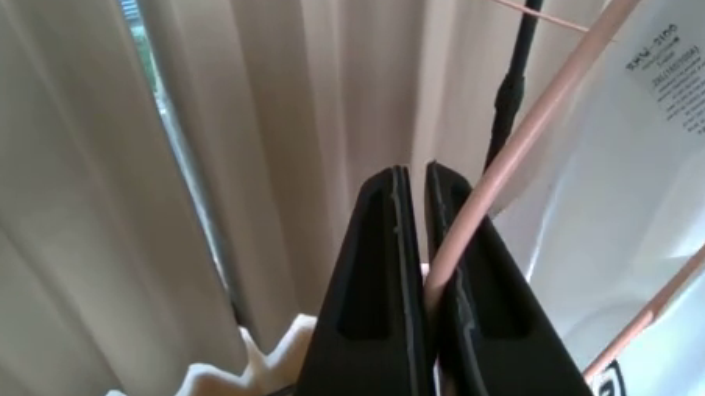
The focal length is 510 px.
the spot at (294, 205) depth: 103.1 cm
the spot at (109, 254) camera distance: 91.9 cm
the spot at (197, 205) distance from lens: 90.6 cm
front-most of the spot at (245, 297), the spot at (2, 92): the spot at (2, 92)
